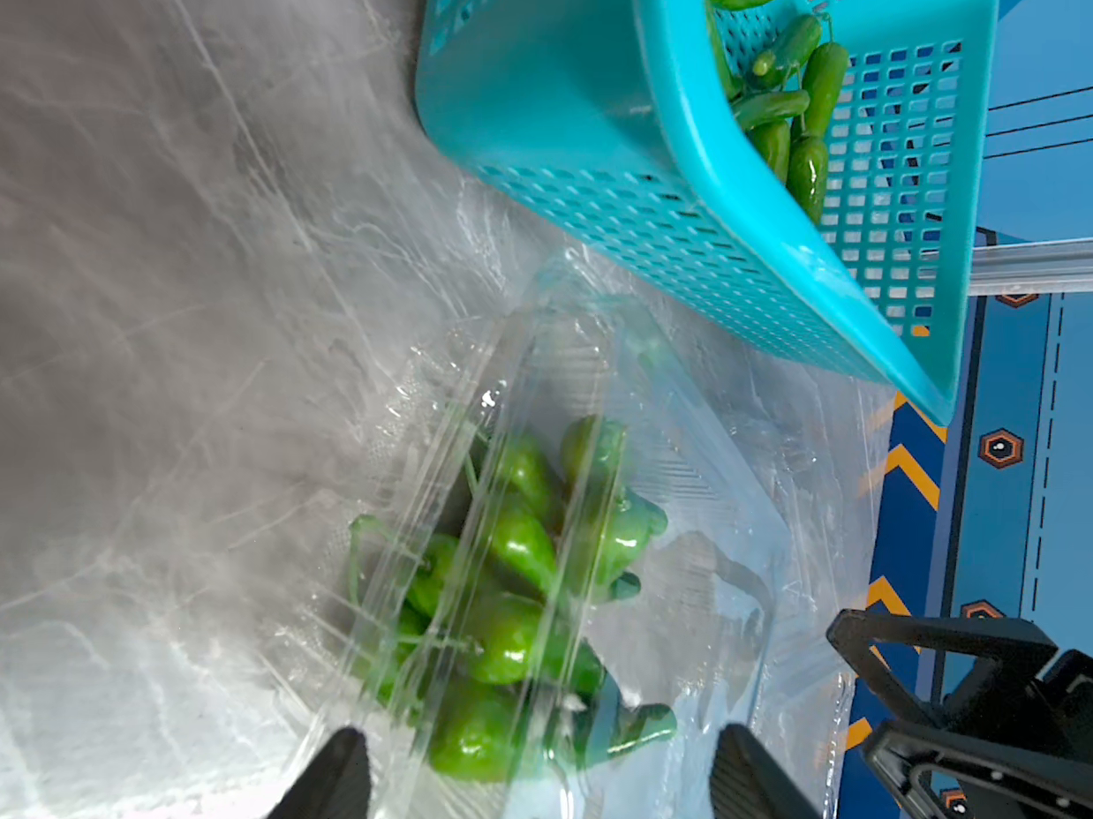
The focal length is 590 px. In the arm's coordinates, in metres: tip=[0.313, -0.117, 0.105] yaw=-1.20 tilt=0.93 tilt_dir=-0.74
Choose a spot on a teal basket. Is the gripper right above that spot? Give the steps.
Teal basket: pixel (545, 85)
Where the gripper would land: (278, 609)
Error right in the image ≈ 0.027 m
Error up in the image ≈ 0.111 m
Image right, in the arm's axes = (cos(yaw), sin(yaw)) = (cos(-1.20), sin(-1.20)) = (0.362, -0.932)
Image up, in the arm's axes = (-sin(yaw), cos(yaw)) = (0.932, 0.362)
Move = error right × image right + error up × image up = 0.027 × (0.362, -0.932) + 0.111 × (0.932, 0.362) = (0.113, 0.015) m
New position = tip + move = (0.313, -0.117) + (0.113, 0.015) = (0.426, -0.102) m
Length of the move = √(0.113² + 0.015²) = 0.114 m
Lined up (within 0.02 m)? 0.114 ≥ 0.02, so no
